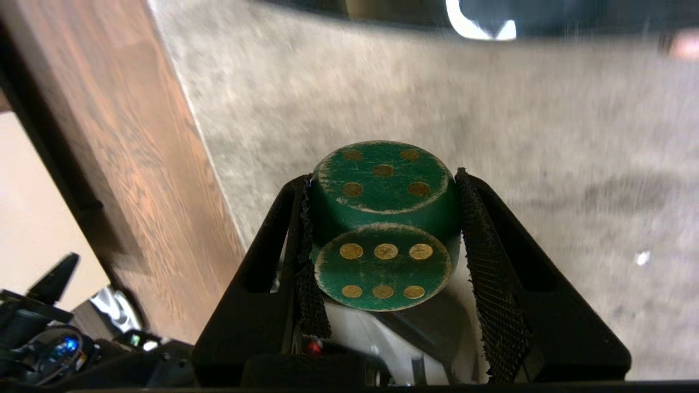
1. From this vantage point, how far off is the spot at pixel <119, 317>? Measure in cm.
That's 137.2 cm.
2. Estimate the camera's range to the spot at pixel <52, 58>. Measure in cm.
It's about 89.0 cm away.
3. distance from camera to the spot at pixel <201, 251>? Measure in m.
Approximately 1.021 m.
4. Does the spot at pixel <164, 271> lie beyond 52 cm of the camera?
yes
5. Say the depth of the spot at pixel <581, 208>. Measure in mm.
About 537 mm from the camera.
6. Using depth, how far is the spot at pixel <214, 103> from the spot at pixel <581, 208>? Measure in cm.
Best guess: 70.8 cm.
